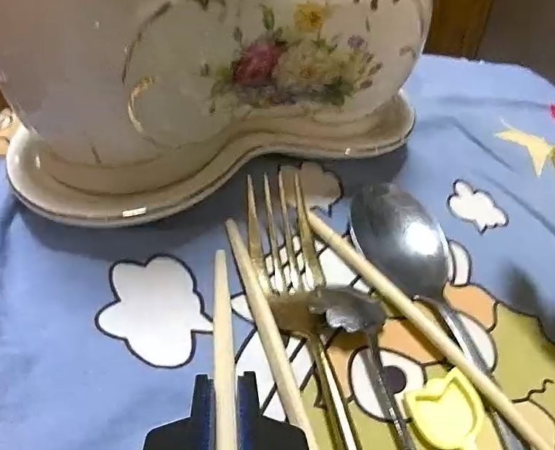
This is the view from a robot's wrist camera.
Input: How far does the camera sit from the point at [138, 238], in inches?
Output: I'd estimate 6.4 in.
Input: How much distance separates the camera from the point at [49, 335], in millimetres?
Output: That's 131 mm.
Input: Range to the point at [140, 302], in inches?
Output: Roughly 5.7 in from the viewpoint.
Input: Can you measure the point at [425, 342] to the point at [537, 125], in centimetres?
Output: Around 20.6 cm.
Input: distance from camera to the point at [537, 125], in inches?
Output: Maybe 10.5 in.
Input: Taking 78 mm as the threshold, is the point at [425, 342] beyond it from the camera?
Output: yes
